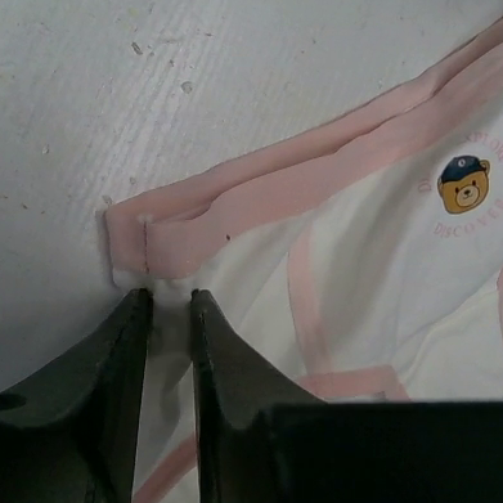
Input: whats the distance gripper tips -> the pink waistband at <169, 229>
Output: The gap is 0.8 in.
